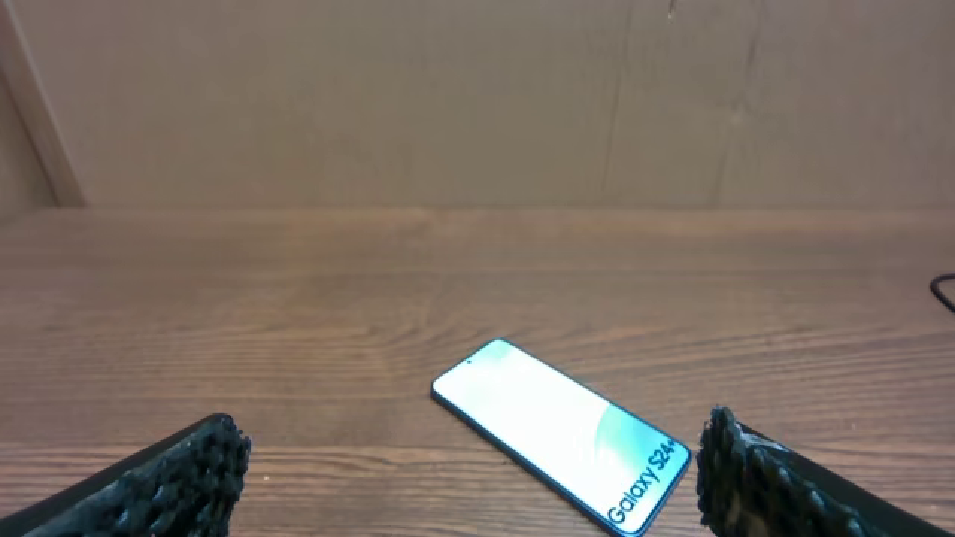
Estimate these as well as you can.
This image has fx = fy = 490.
Distance and direction, both horizontal and vertical, from the gripper's aim to the phone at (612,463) (inches)? Just the number. Use signs: + is left and down.
=> [-3.1, 6.0]
Report the depth value at the phone. In inches, please. Just the number.
=> 11.0
